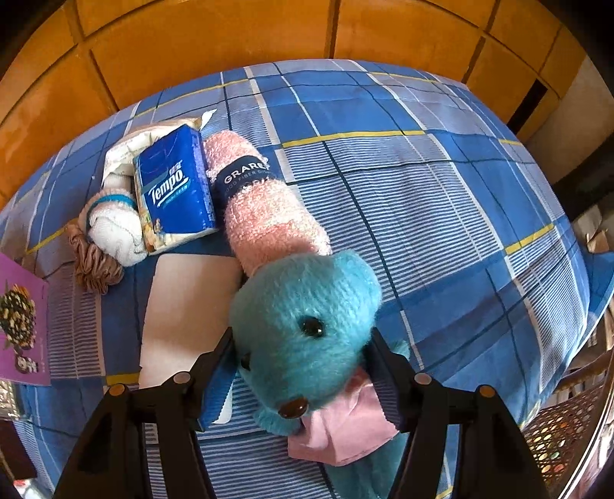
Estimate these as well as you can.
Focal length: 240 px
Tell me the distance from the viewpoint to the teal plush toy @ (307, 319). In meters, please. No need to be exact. 0.09 m
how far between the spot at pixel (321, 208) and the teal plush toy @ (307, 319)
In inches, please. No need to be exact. 4 in
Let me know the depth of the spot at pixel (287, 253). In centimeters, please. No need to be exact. 11 cm
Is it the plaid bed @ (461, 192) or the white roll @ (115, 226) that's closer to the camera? the white roll
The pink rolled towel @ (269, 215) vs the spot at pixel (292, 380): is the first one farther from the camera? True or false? true
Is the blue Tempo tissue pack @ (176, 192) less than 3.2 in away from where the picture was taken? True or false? false
